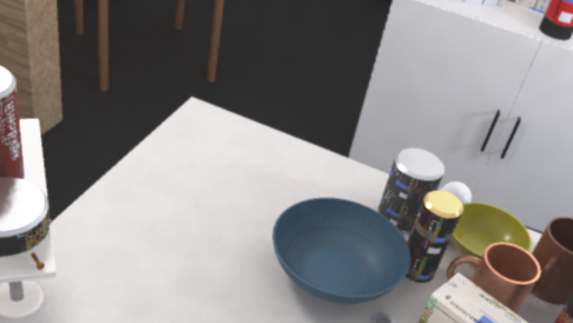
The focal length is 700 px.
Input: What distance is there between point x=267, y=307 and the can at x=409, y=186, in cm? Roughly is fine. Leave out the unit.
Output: 28
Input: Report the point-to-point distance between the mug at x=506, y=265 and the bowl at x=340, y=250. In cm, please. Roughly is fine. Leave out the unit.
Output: 23
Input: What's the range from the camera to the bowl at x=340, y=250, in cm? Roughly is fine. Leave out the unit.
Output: 100
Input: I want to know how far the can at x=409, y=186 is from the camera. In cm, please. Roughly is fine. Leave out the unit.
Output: 101
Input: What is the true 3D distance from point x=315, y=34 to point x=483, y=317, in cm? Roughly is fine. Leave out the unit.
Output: 222
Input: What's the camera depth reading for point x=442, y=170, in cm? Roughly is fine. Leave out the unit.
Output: 102
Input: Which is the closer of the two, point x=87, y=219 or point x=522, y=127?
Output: point x=87, y=219
